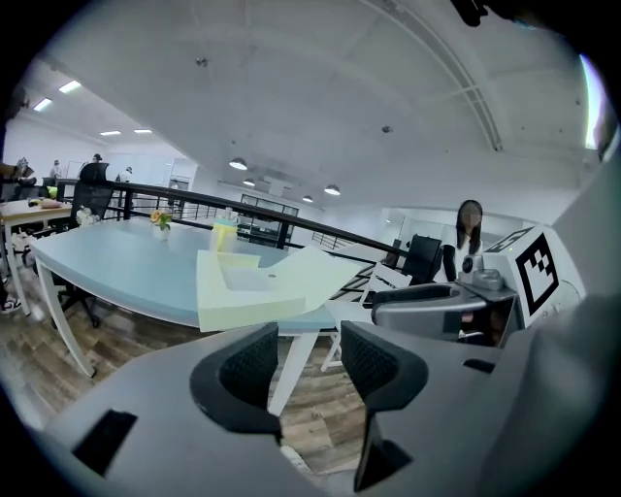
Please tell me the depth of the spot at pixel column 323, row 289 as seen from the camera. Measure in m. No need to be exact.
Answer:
Roughly 0.46 meters from the viewpoint.
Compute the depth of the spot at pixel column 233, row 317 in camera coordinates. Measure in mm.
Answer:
Its depth is about 249 millimeters.
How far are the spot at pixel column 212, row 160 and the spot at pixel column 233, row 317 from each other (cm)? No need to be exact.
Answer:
About 650 centimeters.
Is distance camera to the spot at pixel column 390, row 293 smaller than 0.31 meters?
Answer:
Yes
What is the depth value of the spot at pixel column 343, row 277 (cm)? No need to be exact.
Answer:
49 centimeters.
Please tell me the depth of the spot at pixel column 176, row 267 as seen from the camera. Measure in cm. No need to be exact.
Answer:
Maybe 38 centimeters.
